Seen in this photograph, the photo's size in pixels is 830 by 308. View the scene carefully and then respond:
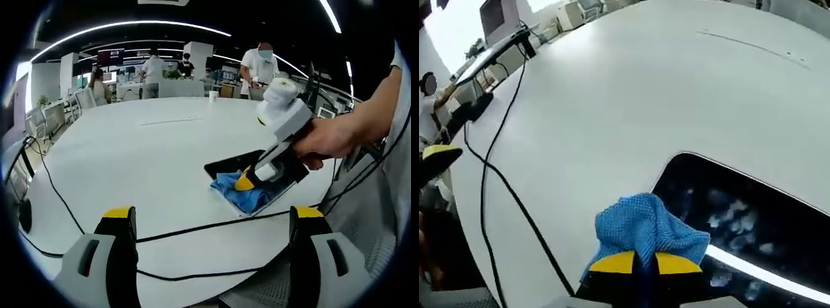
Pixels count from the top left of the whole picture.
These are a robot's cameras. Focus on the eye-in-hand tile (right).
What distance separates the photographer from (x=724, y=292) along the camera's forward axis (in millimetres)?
91

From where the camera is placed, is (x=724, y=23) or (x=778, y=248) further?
(x=724, y=23)

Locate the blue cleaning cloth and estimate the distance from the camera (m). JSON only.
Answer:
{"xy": [645, 228], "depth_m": 0.107}

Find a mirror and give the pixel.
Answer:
(768, 256)

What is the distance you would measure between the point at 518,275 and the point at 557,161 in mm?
133

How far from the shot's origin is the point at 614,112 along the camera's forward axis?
0.229 m

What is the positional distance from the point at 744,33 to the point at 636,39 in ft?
0.904

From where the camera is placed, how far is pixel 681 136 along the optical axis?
183mm

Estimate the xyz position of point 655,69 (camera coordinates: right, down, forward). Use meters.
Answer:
(0.047, -0.131, 0.268)

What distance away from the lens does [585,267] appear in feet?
0.429

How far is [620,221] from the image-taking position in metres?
0.112

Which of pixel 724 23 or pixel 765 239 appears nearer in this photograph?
pixel 765 239

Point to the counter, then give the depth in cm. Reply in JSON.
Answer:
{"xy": [634, 77], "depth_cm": 26.8}

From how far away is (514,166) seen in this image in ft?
0.732

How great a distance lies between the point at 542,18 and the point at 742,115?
4698mm

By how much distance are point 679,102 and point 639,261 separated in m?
0.182

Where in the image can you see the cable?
[516, 197]

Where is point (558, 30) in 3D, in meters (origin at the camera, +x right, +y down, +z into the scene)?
(-1.561, -2.927, 3.506)

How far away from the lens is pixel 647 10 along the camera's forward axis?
0.584 meters

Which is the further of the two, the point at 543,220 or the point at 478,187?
the point at 478,187

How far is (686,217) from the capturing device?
0.133 m
